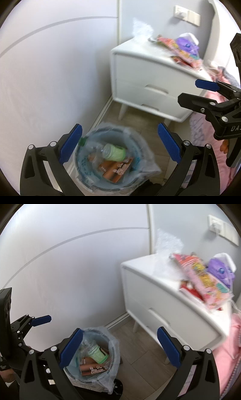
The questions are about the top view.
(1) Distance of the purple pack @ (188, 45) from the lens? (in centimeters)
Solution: 32.8 cm or so.
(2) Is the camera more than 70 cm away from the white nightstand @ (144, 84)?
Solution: No
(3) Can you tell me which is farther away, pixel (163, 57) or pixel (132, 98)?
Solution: Farther: pixel (132, 98)
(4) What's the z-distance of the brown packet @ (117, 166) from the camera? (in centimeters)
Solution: About 29.7 cm.
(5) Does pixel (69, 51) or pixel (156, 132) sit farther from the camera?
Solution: Pixel (156, 132) is the more distant one.
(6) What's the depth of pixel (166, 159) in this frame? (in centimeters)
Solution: Depth: 50.2 cm.
